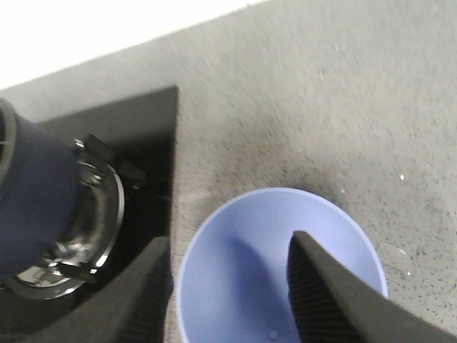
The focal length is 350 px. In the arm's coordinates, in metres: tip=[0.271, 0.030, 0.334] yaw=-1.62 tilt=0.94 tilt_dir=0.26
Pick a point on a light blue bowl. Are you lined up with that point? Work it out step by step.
Light blue bowl: pixel (257, 264)
Going straight down, the gripper lands at: (334, 318)
Gap right in the picture ≈ -0.057 m
Gap up in the picture ≈ 0.046 m
Picture right, in the arm's axes = (cos(yaw), sin(yaw)) = (cos(-1.62), sin(-1.62)) = (-0.049, -0.999)
Picture up, in the arm's axes = (-sin(yaw), cos(yaw)) = (0.999, -0.049)
Move = gap right · picture right + gap up · picture up = -0.057 · (-0.049, -0.999) + 0.046 · (0.999, -0.049) = (0.049, 0.055) m
Target = tip + move = (0.271, 0.030) + (0.049, 0.055) = (0.320, 0.085) m
Length of the move = √(0.049² + 0.055²) = 0.074 m
Lined up (within 0.02 m)? 0.074 ≥ 0.02, so no
